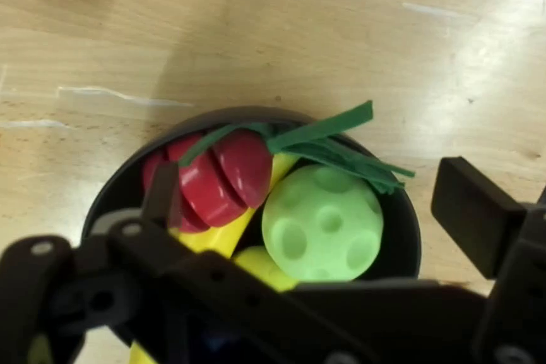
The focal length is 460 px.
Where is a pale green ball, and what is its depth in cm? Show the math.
Pixel: (326, 222)
Edge pixels: (262, 223), (384, 223)
Size in the image = 384 - 262 = 122 px
Actual size ≈ 5.9 cm
Depth = focal length × actual size / size in the image = 460 × 5.9 / 122 = 22.2 cm
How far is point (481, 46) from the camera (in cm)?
24.7
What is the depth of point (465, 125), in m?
0.268
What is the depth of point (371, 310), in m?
0.087
